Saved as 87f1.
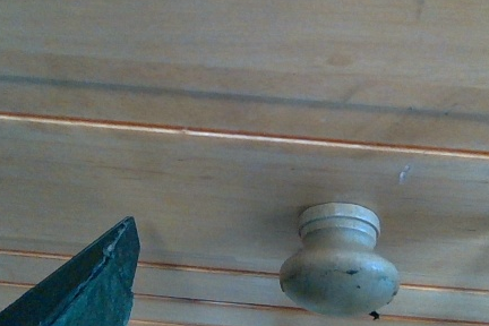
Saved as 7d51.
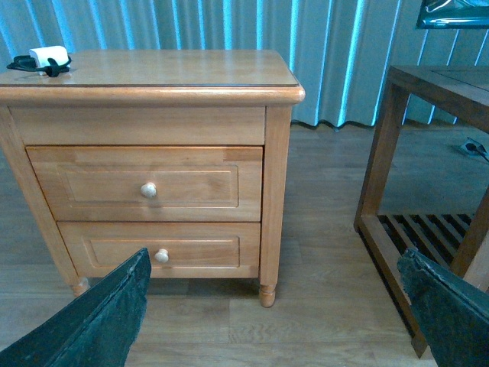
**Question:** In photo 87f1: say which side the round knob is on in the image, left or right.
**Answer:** right

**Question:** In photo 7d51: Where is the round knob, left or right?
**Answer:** left

